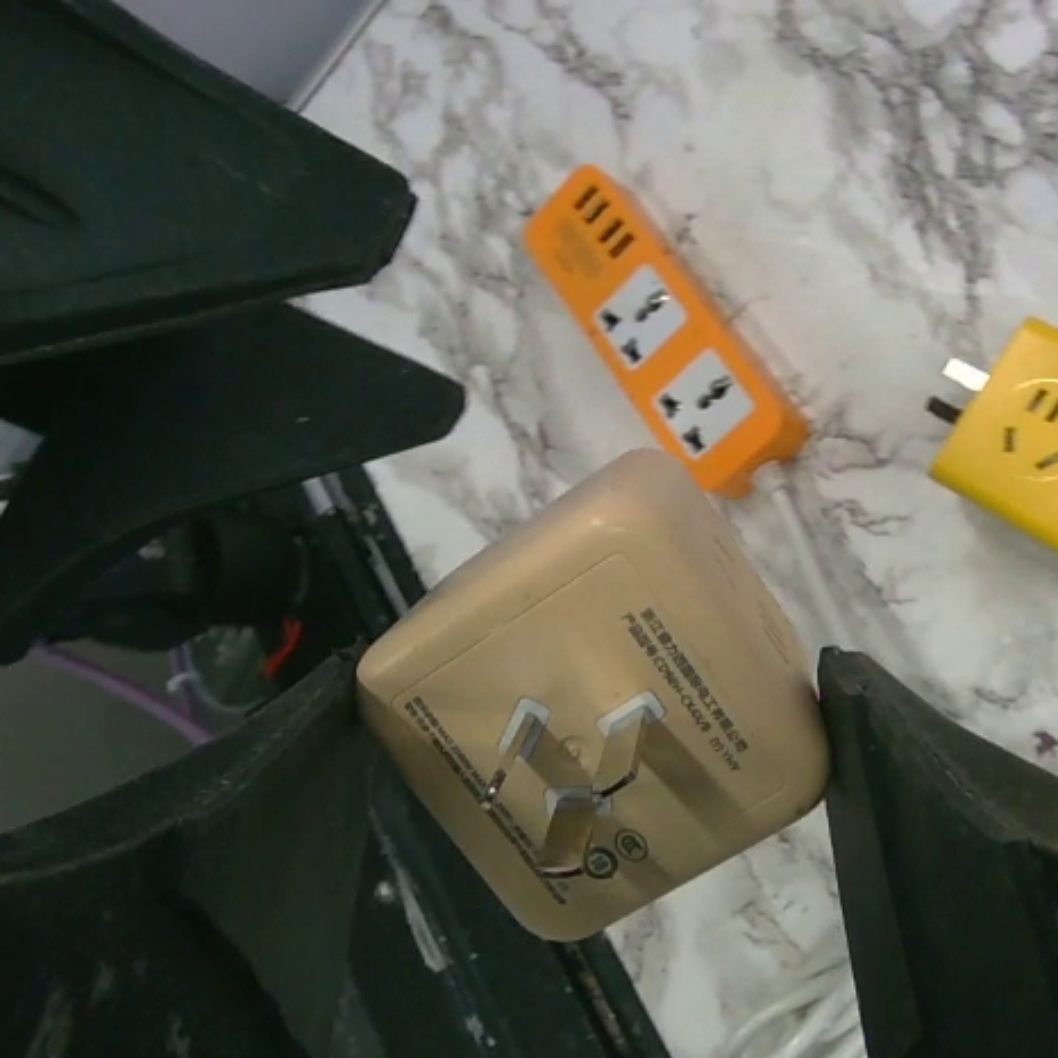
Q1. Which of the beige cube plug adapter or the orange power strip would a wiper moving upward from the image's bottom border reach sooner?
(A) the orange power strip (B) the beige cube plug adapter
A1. B

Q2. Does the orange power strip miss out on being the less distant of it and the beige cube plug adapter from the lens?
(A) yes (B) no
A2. A

